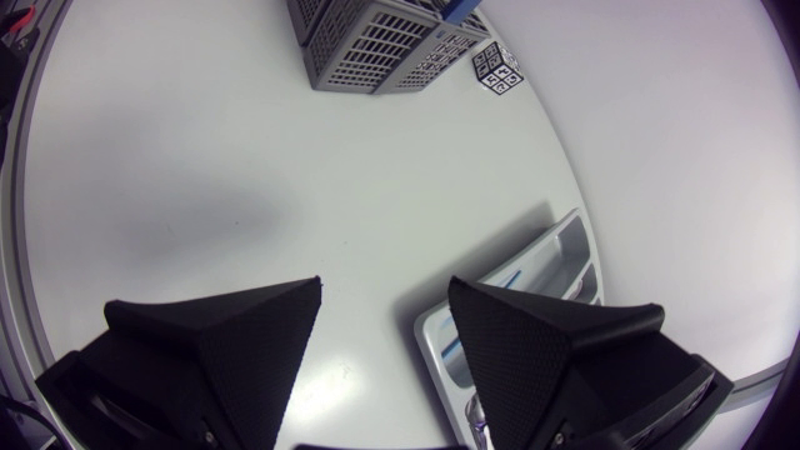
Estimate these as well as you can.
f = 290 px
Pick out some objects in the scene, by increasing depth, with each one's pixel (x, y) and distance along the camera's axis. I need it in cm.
- gray plastic cutlery basket: [366, 46], 20.2 cm
- metal spoon: [474, 413], 22.6 cm
- black and white cube: [495, 66], 39.6 cm

